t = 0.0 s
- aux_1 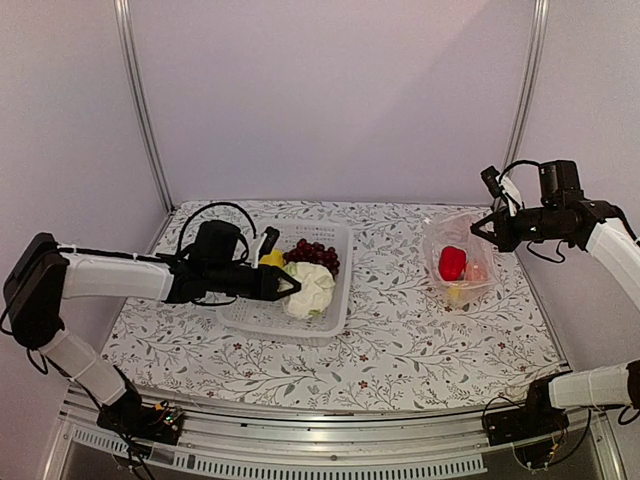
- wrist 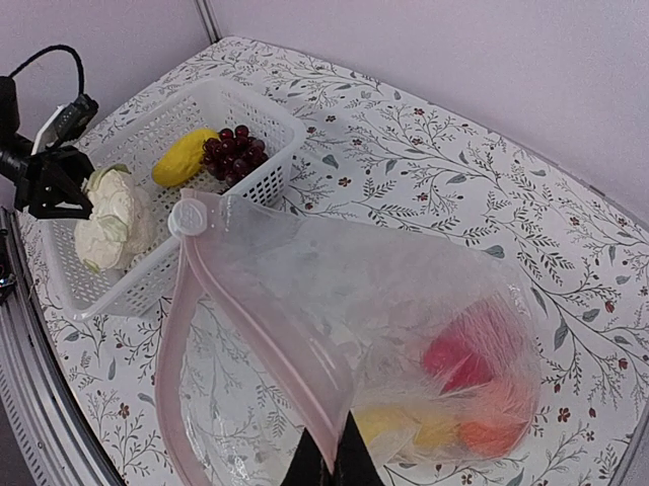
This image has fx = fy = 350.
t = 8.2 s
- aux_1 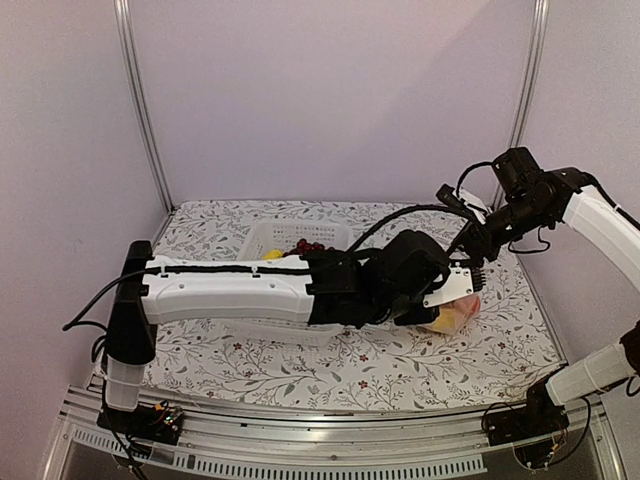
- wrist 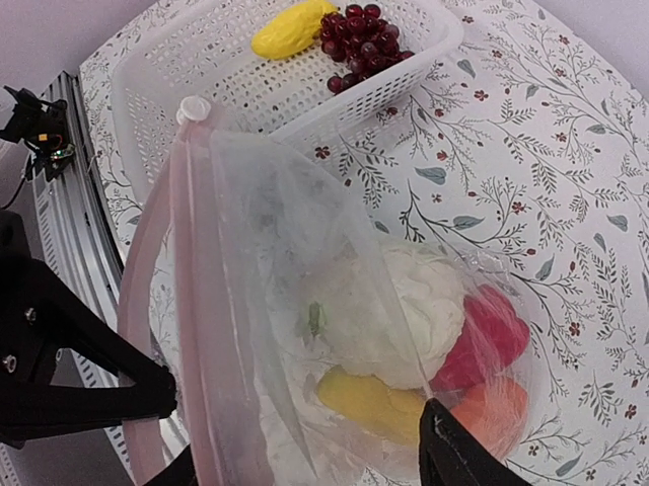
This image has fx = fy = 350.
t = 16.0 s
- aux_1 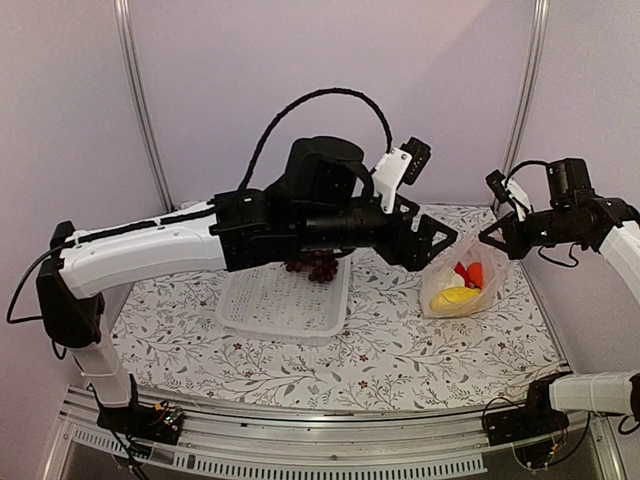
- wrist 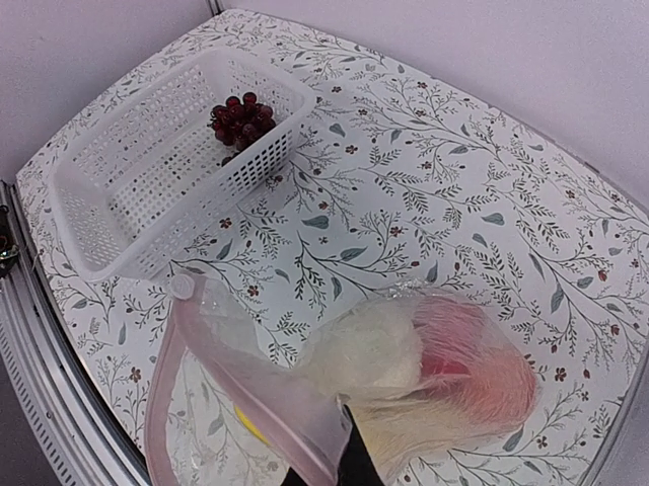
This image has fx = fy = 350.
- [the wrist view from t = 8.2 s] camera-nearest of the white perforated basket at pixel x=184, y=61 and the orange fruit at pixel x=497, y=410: orange fruit
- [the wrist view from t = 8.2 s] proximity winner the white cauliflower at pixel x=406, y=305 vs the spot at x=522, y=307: white cauliflower at pixel x=406, y=305
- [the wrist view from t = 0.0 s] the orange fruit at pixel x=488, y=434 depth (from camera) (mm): 275
